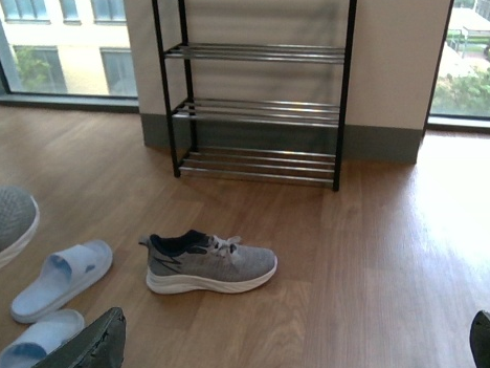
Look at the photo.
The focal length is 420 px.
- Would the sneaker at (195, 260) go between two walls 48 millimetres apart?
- nope
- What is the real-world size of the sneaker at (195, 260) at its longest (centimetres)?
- 26.2 centimetres
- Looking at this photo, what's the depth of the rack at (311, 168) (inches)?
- 53.0 inches
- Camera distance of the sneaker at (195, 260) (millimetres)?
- 829 millimetres
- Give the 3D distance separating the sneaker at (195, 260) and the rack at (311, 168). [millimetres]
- 647 millimetres
